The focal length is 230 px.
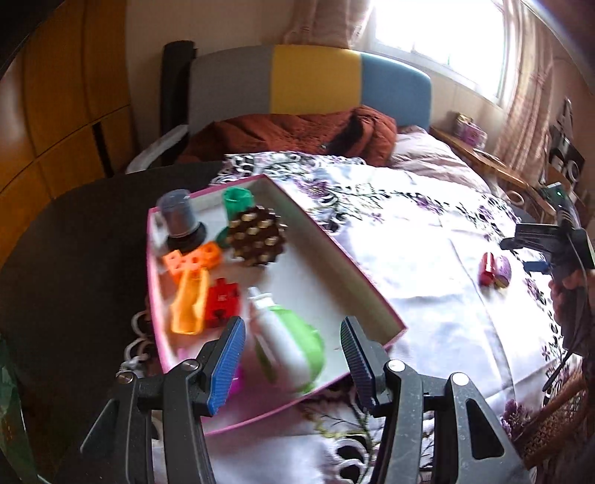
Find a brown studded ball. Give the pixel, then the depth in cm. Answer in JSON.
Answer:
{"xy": [257, 235], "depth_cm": 22.1}

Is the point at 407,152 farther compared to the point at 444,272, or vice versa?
the point at 407,152

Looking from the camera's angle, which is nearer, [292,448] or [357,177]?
[292,448]

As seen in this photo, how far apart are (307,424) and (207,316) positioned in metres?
0.123

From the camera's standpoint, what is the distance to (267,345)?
0.450 ft

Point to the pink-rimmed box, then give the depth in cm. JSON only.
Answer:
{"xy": [372, 294], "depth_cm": 19.9}

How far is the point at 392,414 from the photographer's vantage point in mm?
52

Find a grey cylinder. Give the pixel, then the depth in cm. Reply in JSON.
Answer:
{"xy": [179, 216], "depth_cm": 23.4}

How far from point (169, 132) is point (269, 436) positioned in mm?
1037

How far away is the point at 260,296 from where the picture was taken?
0.178 meters

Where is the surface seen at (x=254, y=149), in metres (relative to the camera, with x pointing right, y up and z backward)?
(-0.111, 0.322, -0.607)

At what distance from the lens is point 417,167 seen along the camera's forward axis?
0.578 meters

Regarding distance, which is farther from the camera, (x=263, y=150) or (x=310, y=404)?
(x=263, y=150)

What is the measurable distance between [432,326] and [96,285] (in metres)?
0.410

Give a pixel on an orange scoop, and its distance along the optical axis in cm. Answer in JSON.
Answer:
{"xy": [189, 305], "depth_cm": 18.9}

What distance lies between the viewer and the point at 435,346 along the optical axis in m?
0.185

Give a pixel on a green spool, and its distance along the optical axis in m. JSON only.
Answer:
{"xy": [238, 201], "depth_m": 0.238}

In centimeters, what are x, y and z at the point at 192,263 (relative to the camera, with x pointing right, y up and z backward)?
(-10.3, -0.3, -22.1)

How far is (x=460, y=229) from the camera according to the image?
1.108 ft

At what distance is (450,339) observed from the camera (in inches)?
7.47

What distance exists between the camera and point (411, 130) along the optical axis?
0.785 metres

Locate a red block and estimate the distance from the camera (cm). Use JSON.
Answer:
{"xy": [223, 302], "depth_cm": 19.7}

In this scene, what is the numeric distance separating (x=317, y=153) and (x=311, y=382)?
62.6cm
